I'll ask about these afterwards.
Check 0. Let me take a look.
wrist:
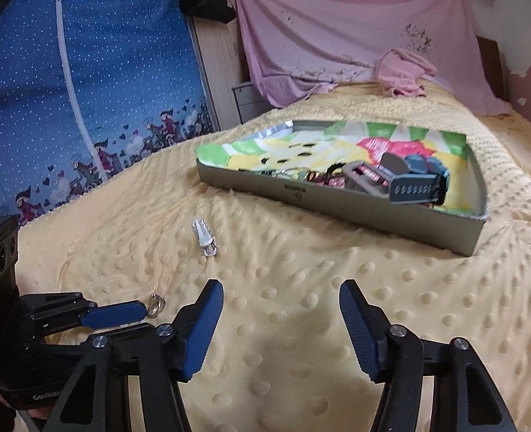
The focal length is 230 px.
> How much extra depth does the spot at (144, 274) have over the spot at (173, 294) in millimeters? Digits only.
26
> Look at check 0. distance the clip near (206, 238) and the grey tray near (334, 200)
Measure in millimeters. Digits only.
116
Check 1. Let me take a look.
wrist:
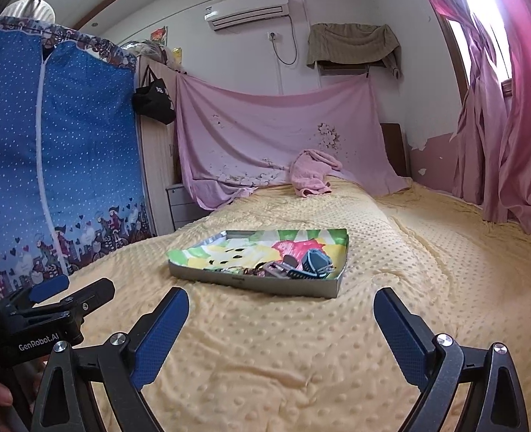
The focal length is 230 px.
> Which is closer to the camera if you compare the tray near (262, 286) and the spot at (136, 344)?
spot at (136, 344)
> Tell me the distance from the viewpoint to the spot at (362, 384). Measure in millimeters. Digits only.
174
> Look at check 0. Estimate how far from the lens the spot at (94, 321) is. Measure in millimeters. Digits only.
135
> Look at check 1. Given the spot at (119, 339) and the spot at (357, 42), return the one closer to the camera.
spot at (119, 339)
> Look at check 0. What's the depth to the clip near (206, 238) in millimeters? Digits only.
202
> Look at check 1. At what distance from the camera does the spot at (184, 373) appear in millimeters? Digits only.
214
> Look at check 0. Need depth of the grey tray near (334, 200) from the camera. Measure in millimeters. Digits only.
187
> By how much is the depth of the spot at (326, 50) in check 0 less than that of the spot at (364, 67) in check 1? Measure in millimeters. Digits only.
444
